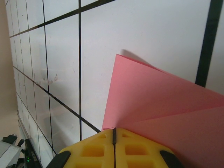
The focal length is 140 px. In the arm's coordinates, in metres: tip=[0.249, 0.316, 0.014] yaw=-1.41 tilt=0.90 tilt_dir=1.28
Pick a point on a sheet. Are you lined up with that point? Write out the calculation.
Sheet: pixel (157, 101)
Spot straight below the gripper: (121, 133)
Error right in the picture ≈ 0.030 m
Error up in the picture ≈ 0.029 m
Picture right, in the arm's axes = (cos(yaw), sin(yaw)) = (cos(-1.41), sin(-1.41)) = (0.160, -0.987)
Picture up, in the arm's axes = (-sin(yaw), cos(yaw)) = (0.987, 0.160)
Move = error right * picture right + error up * picture up = 0.030 * (0.160, -0.987) + 0.029 * (0.987, 0.160) = (0.033, -0.025) m
Goal = tip + move = (0.249, 0.316) + (0.033, -0.025) = (0.282, 0.291) m
Length of the move = sqrt(0.033^2 + (-0.025)^2) = 0.041 m
Lined up (within 0.02 m)? 0.041 >= 0.02, so no
